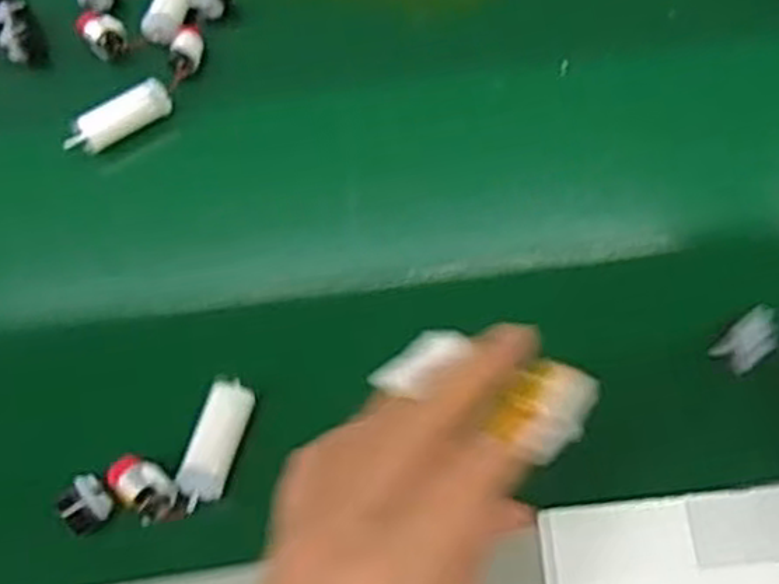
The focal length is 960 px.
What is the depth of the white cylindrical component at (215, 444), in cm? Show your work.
Opposite edges: (237, 380), (189, 510)
Real span ≈ 6.2 cm
Span in the image = sqrt((237 - 189)^2 + (510 - 380)^2) = 139 px
Distance = focal length * real span / span in the image = 960 * 6.2 / 139 = 42.8 cm
